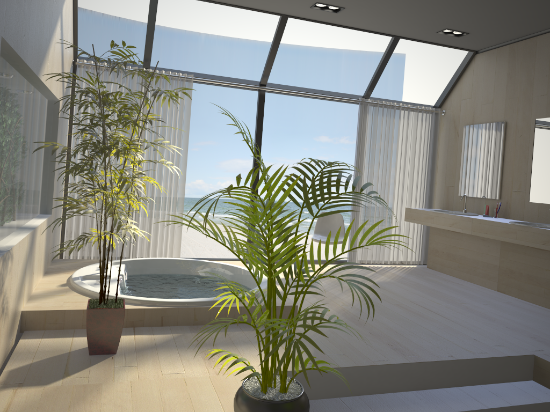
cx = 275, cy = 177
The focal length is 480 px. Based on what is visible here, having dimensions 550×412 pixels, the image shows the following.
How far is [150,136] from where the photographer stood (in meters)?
5.11

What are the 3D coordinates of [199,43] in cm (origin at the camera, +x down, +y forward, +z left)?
(-441, 1559, 247)

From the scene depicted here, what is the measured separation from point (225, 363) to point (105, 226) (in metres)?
1.17

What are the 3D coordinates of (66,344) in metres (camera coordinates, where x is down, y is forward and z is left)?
(0.97, 2.75, 1.21)

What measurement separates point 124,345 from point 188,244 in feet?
42.9

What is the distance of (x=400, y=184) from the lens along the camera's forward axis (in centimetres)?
616

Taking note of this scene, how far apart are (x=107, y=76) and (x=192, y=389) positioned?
144 inches

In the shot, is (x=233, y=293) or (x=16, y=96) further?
(x=16, y=96)

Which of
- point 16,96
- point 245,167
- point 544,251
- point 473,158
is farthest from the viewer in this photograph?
point 245,167

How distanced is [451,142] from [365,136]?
1159 mm

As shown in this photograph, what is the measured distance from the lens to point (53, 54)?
11.5 feet

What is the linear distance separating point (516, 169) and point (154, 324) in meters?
4.05

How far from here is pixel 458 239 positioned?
5.68m

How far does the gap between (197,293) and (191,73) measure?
256 centimetres

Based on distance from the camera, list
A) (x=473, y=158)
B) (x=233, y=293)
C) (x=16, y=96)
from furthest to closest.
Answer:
1. (x=473, y=158)
2. (x=16, y=96)
3. (x=233, y=293)

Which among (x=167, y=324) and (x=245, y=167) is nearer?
(x=167, y=324)

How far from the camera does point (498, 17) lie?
461 cm

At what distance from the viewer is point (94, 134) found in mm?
2609

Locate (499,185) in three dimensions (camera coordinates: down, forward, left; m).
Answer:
(0.09, 5.29, -2.50)

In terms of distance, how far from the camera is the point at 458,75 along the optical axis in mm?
6020

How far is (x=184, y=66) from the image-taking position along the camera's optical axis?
15.5m

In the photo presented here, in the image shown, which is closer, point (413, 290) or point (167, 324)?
point (167, 324)

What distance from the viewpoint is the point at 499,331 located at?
11.9 feet
